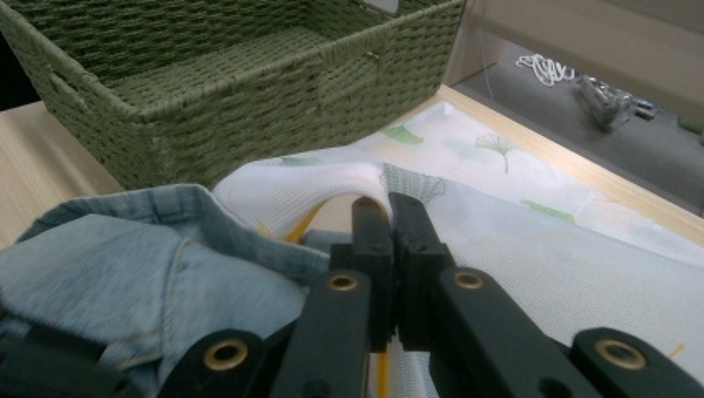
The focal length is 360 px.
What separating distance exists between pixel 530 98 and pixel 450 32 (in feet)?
5.52

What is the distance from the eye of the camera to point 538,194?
1.203 feet

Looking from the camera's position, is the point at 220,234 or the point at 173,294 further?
the point at 220,234

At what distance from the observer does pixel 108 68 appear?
1.293 ft

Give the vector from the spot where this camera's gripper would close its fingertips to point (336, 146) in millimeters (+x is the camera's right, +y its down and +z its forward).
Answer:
(-24, -59, 254)

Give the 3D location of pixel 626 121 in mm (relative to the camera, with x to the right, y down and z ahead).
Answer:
(1394, -390, 1811)

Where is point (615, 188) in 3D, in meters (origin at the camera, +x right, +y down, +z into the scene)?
(0.288, -0.012, 0.391)

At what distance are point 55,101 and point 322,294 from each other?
382 millimetres

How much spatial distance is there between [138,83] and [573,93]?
2174 mm

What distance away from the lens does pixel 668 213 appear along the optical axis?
37.2cm

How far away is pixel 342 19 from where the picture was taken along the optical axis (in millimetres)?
521

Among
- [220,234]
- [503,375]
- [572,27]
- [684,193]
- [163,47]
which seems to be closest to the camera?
[503,375]

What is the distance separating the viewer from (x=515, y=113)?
1749mm

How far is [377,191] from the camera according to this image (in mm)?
119

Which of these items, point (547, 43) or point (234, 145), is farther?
point (547, 43)

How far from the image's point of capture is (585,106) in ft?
6.10

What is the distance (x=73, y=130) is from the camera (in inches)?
13.20

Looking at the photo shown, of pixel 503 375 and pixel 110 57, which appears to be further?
pixel 110 57

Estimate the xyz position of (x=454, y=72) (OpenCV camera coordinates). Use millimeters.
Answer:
(503, -621, 1761)

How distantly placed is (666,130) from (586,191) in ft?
6.53

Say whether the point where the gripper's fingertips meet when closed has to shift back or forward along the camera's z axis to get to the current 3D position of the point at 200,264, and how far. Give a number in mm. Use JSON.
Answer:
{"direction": "forward", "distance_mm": 19}

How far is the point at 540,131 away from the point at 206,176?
5.763 ft

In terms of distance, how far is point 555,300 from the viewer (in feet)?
0.89

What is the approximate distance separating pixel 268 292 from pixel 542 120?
6.300 feet

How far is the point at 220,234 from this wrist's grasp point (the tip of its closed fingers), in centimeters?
8.0

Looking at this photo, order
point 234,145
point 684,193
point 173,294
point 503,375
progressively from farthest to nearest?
point 684,193 > point 234,145 > point 173,294 > point 503,375

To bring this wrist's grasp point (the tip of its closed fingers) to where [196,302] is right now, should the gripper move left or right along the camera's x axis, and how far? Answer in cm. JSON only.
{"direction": "left", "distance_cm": 5.9}
